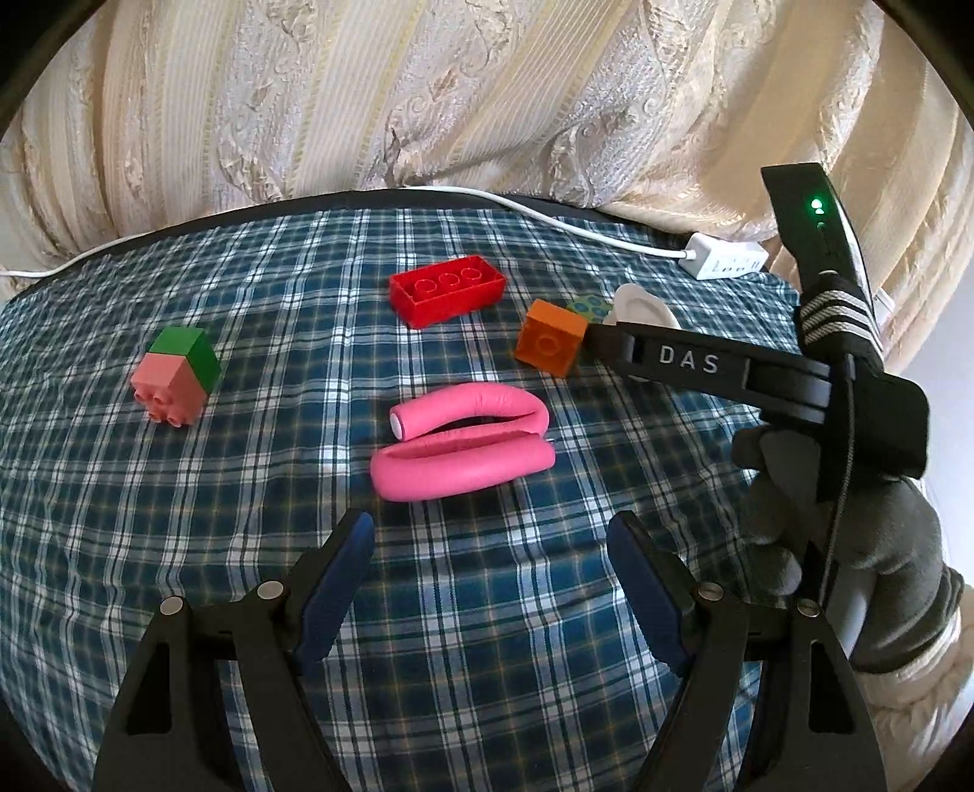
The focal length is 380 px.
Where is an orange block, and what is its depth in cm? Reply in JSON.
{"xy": [553, 334], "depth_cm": 18.6}
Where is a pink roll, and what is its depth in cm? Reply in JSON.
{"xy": [488, 455], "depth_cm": 13.8}
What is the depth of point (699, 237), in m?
0.305
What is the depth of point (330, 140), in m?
0.254
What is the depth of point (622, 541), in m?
0.099
